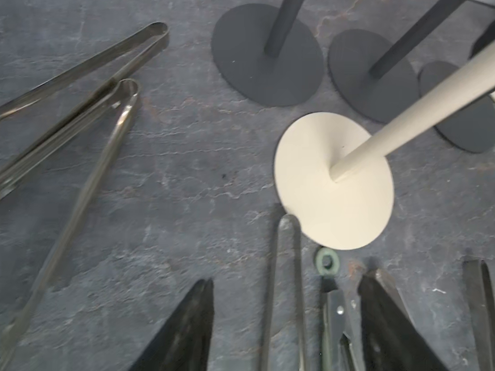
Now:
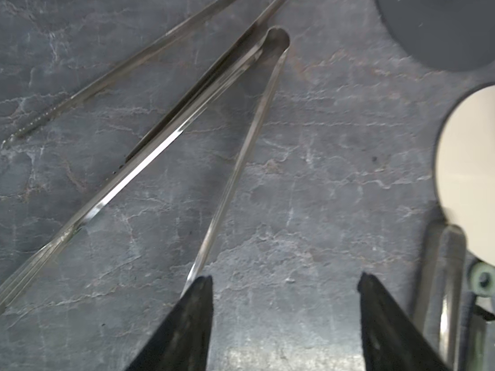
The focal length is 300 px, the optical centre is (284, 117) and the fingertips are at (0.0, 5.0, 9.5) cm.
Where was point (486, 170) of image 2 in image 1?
[315, 173]
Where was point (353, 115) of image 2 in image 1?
[203, 144]
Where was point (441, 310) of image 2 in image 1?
[294, 296]
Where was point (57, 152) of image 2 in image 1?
out of view
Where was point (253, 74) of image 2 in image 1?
[111, 119]
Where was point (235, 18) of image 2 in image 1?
[97, 80]
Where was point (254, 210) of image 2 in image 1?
[111, 232]
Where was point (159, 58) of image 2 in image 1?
[23, 113]
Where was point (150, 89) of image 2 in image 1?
[10, 138]
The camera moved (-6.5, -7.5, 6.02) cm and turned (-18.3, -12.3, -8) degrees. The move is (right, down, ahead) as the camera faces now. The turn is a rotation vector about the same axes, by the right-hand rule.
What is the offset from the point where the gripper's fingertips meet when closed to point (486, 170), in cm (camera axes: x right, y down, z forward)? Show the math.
Match in image 1: (315, 173)
Lens distortion: small
With the camera's turn undone = (315, 173) rotated by (18.3, 12.3, 8) degrees = (381, 85)
Parallax in x = 381 - 486 = -105 px
Pixels from centre = 381 - 284 = 97 px
Depth = (focal length * move right - pixels from centre * move ahead) / parallax = (300 * (-6.5) - 97 * 6.02) / (-105) = (-1950 - 583.94) / (-105) = -2533.94 / (-105) = 24.1 cm
Right of the camera ~ 16.3 cm
Down from the camera ~ 4.0 cm
Offset = (right, down, depth) - fingertips = (16.3, 4.0, 24.1) - (0.0, 5.0, 9.5) = (16.3, -1.0, 14.6) cm
If I closed now, would that point be between the fingertips? no
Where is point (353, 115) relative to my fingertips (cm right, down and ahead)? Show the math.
Match in image 1: (203, 144)
Lens distortion: small
With the camera's turn undone = (203, 144) rotated by (18.3, 12.3, 8) degrees = (272, 40)
Parallax in x = 272 - 353 = -81 px
Pixels from centre = 272 - 284 = -12 px
Depth = (focal length * move right - pixels from centre * move ahead) / parallax = (300 * (-6.5) - (-12) * 6.02) / (-81) = (-1950 - (-72.24)) / (-81) = -1877.76 / (-81) = 23.2 cm
Right of the camera = (x - centre x) * depth / focal length = (353 - 284) * 23.2 / 300 = 5.3 cm
Down from the camera = (y - centre y) * depth / focal length = (115 - 117) * 23.2 / 300 = -0.2 cm
Offset = (right, down, depth) - fingertips = (5.3, -0.2, 23.2) - (0.0, 5.0, 9.5) = (5.3, -5.2, 13.7) cm
If I closed now, would that point be between the fingertips? no
